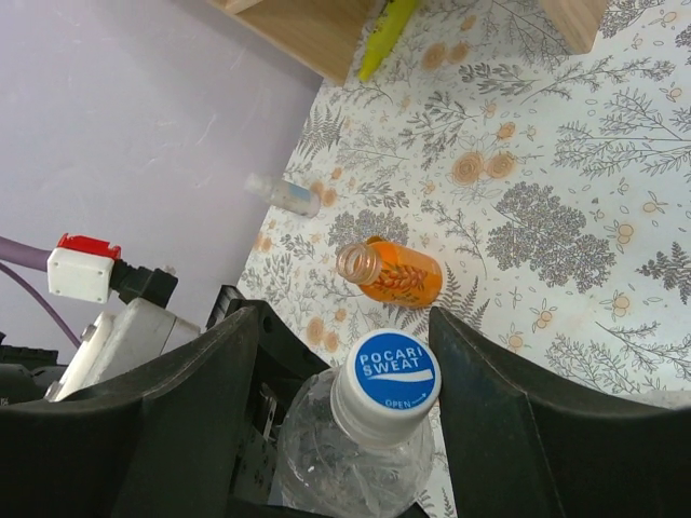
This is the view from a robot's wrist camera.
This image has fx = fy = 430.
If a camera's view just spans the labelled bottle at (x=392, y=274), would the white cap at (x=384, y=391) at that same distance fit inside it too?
yes

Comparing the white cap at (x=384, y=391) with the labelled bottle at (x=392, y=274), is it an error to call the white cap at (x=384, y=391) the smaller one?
no

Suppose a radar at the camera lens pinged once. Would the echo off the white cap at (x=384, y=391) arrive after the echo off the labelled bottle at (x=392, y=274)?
no

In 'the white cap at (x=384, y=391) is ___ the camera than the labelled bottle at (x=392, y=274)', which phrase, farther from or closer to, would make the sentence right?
closer to

